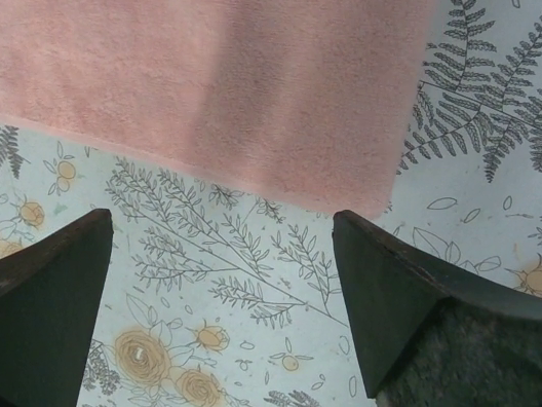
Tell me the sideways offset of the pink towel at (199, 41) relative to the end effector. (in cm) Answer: left 1.2 cm
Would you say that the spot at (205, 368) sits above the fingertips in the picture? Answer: no
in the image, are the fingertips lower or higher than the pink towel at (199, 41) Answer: lower
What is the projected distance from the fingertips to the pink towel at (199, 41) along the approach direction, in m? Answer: 0.106 m
